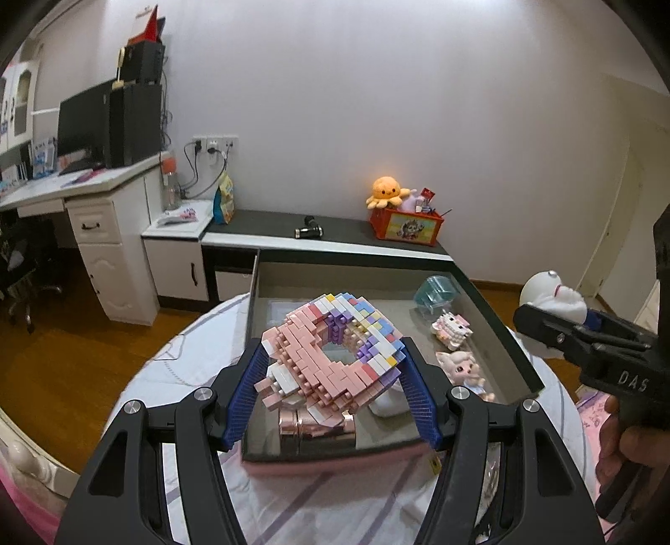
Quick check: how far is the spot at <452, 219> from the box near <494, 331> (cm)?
136
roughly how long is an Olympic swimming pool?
50 metres
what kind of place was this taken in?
It's a room in a home, with a desk and a cloth-covered table.
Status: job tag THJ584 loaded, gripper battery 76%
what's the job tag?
THJ584
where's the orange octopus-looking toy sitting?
on the red and yellow box by the wall
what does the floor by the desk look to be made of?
It looks like brown wood or wood-effect laminate.
